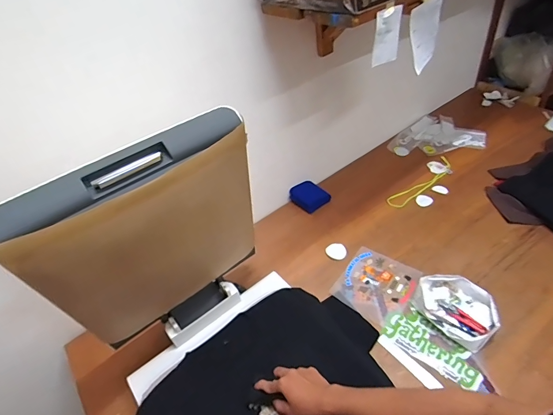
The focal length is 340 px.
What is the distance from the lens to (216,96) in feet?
3.342

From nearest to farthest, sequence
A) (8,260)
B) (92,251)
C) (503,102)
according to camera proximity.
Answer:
(8,260)
(92,251)
(503,102)

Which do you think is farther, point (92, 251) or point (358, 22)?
point (358, 22)

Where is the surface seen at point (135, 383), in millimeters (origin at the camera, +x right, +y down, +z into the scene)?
(-308, 386, 774)

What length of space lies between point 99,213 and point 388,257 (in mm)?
794

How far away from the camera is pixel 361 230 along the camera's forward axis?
3.589ft

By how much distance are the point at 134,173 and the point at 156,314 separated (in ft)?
1.344

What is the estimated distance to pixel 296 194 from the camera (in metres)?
1.207

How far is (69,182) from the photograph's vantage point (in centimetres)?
50.7

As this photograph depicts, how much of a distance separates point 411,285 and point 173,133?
2.389 feet

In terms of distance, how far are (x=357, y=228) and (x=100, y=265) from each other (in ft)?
2.474

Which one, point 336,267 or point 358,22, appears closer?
point 358,22

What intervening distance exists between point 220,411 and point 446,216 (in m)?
0.890

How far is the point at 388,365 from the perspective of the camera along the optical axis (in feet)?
2.644

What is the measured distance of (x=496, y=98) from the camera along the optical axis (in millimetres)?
1547

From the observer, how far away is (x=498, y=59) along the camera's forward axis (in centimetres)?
153.5

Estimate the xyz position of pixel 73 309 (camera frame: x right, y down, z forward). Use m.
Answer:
(-0.367, 0.186, 0.648)

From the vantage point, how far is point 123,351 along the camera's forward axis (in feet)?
2.988

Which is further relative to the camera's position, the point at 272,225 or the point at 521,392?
the point at 272,225

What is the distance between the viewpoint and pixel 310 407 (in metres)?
0.570

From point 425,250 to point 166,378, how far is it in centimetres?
78.7

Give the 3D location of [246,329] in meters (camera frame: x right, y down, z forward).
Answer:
(-0.068, 0.280, 0.797)

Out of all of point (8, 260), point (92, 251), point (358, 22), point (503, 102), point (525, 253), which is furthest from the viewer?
point (503, 102)
